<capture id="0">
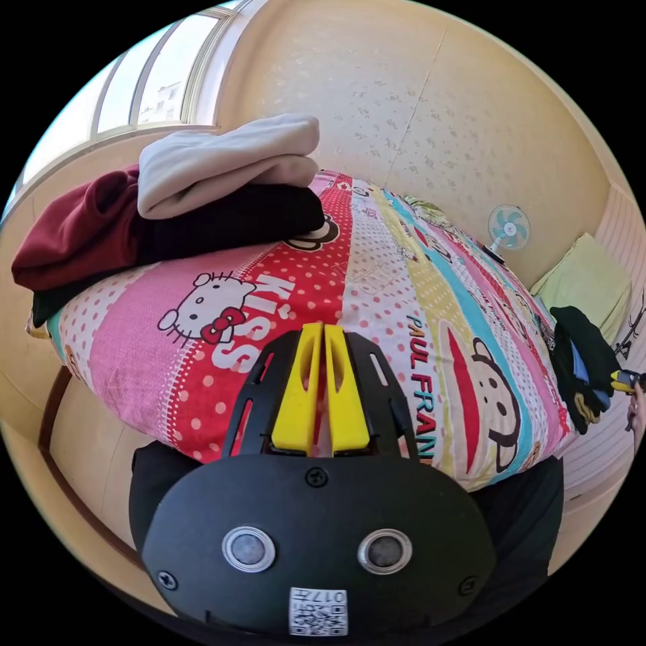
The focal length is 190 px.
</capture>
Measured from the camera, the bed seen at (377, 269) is 30 cm away.
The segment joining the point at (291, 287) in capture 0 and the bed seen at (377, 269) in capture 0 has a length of 17 cm.
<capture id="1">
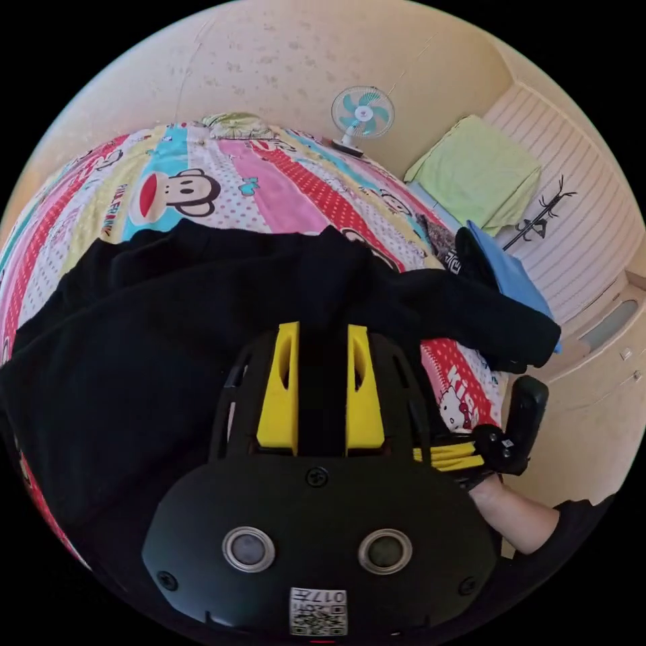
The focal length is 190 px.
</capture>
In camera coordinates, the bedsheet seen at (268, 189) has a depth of 32 cm.
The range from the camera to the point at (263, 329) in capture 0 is 16 cm.
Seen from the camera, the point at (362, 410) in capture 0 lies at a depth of 7 cm.
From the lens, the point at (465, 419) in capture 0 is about 17 cm away.
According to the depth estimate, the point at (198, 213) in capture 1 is 22 cm from the camera.
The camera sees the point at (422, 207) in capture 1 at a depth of 75 cm.
